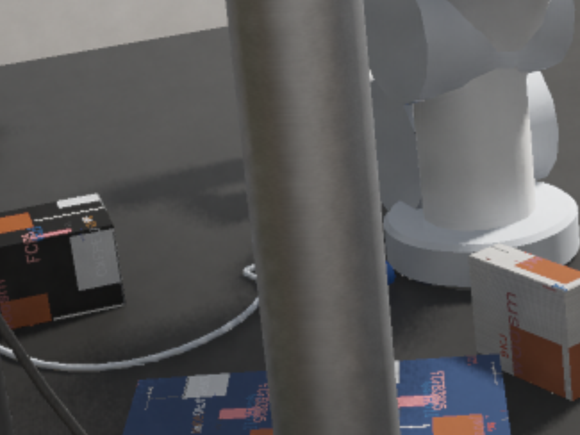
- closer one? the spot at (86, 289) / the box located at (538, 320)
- the box located at (538, 320)
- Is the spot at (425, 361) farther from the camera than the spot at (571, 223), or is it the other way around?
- the spot at (571, 223)
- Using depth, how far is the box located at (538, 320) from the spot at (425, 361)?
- 0.074 meters
